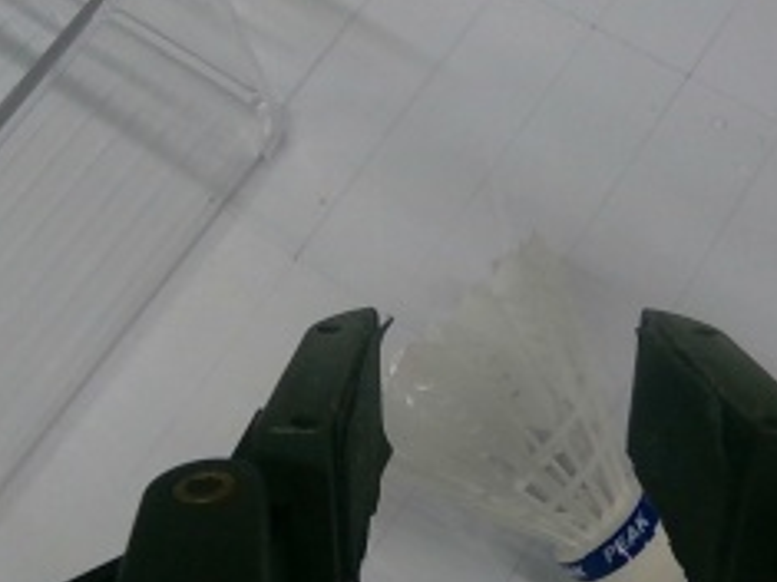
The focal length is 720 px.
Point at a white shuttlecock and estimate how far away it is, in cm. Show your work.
Pixel: (494, 411)
Edges: (432, 482), (602, 416)
Apparent size = sqrt((602 - 432)**2 + (482 - 416)**2) = 182 px
Real size ~ 3.6 cm
Distance = focal length * real size / apparent size = 720 * 3.6 / 182 = 14.2 cm
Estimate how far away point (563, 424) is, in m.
0.138
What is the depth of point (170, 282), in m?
0.192
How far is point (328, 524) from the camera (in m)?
0.074
